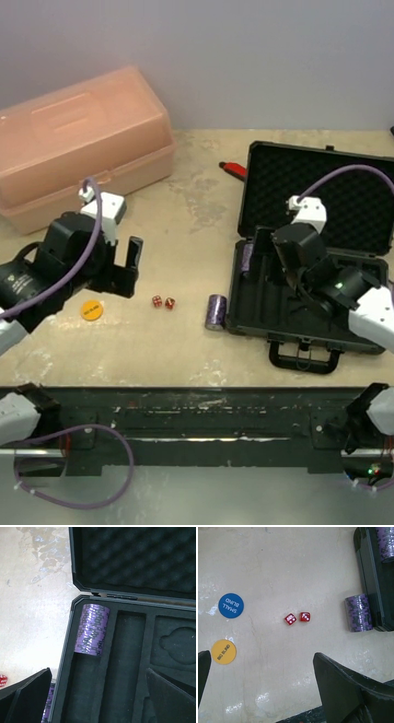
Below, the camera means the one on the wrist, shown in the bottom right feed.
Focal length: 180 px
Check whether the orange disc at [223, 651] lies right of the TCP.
no
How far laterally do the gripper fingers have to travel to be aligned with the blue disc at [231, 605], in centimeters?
7.0 cm left
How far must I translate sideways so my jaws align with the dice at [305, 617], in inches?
2.9 in right
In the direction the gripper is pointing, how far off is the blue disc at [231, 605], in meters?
approx. 0.177 m
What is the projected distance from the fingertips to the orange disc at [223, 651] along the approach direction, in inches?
approx. 4.3 in
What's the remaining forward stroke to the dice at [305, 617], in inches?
approx. 6.1 in
